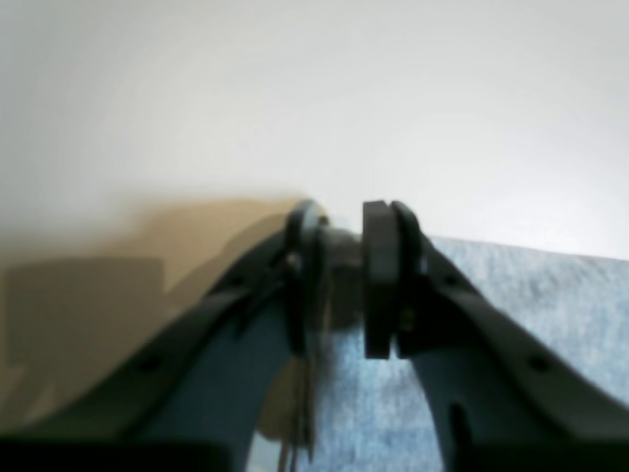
Input: What's the camera's distance to the spot at pixel column 351, row 460? Tell me briefly.
Output: Looks like 139 mm.
Input: Quick one: depth of the spot at pixel column 582, row 153? Tell me briefly.
Output: About 136 mm.
Input: Quick check: how far is the spot at pixel column 288, row 390 from the spot at pixel column 29, row 97? Tell me briefly.
Output: 137 mm
Input: How far into the scene is the spot at pixel column 123, row 282, counting from the camera? Tell me briefly.
Output: Roughly 142 mm from the viewpoint.
Input: What's the as-the-crow-flies distance from the spot at pixel column 582, row 153 to the spot at pixel column 123, row 282? Tell me briefly.
Output: 182 mm
Input: I need to know if the spot at pixel column 29, row 97 is closer than 63 mm to the camera. True or false?
Output: false
Input: What's the distance from my viewpoint to the spot at pixel column 288, row 390? Tell me briefly.
Output: That's 136 mm.
Input: Report the depth value at the spot at pixel column 21, row 216. Tell me briefly.
Output: Around 140 mm.
